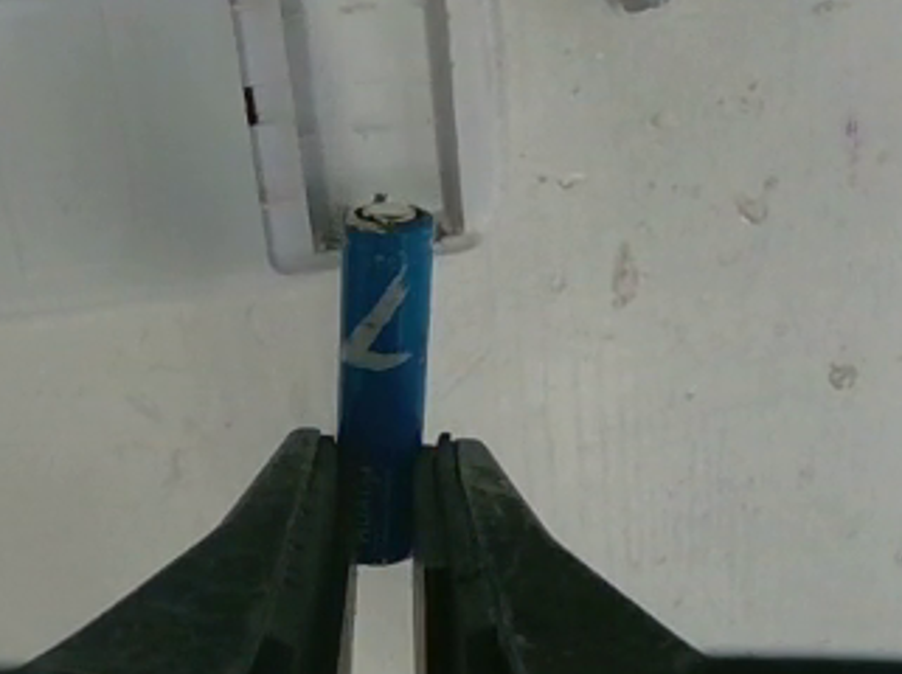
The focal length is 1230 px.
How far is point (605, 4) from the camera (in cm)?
18.0
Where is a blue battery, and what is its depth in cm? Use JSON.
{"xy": [386, 234], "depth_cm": 13.1}
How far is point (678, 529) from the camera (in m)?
0.22
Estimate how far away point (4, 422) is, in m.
0.20
